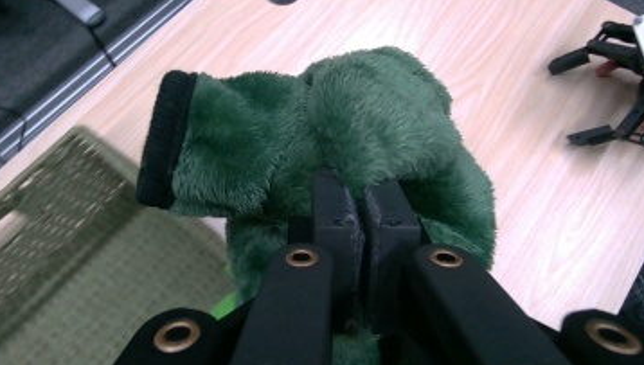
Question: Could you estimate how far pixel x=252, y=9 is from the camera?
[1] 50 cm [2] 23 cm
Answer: 1

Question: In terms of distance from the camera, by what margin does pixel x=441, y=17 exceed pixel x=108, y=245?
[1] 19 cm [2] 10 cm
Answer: 2

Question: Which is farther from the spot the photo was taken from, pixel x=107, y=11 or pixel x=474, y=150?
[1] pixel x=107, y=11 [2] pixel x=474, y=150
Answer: 1

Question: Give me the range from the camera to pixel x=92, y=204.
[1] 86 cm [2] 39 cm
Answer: 2

